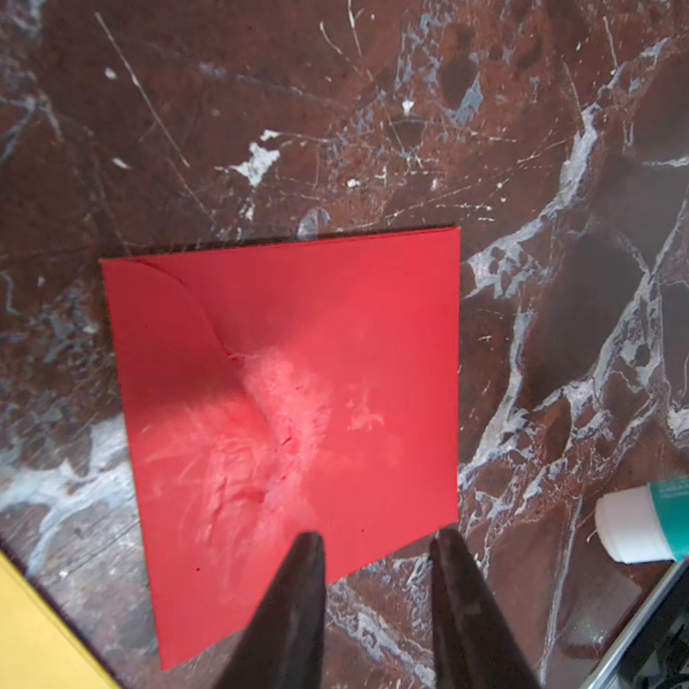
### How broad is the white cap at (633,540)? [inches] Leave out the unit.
0.8

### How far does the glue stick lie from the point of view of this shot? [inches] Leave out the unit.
5.9

